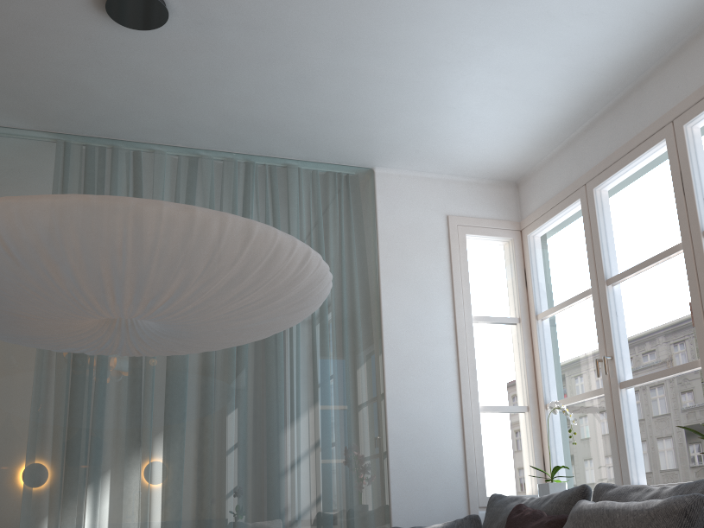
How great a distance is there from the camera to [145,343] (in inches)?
113

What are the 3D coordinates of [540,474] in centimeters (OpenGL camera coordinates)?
(107, -119, -423)

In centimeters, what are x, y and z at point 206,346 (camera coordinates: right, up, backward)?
(-56, -32, -292)

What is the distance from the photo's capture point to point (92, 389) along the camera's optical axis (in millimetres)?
3685

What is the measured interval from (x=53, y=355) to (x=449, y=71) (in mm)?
2316

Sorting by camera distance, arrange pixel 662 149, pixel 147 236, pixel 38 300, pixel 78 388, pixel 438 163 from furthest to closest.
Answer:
pixel 662 149 > pixel 438 163 > pixel 78 388 > pixel 38 300 > pixel 147 236

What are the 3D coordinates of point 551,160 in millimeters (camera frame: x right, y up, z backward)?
(1160, 600, -4461)

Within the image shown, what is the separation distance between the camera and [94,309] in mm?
2381

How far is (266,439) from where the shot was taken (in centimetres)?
385

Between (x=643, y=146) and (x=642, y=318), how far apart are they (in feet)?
86.5

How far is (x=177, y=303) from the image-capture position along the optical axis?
239 cm

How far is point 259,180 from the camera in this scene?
4308 millimetres

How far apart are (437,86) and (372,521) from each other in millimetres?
2208

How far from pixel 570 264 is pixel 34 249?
29.7 m

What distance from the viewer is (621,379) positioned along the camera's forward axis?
20.4m

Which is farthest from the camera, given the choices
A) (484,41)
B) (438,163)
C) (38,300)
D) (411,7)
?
(438,163)

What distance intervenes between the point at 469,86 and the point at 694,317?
1.50 meters

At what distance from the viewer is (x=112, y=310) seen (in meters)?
2.40

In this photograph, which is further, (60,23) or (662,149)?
(662,149)

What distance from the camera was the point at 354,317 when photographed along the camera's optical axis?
4.21 meters

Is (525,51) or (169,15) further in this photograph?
(525,51)

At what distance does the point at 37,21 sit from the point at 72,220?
60.2 inches

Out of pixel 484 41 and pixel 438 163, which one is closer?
pixel 484 41
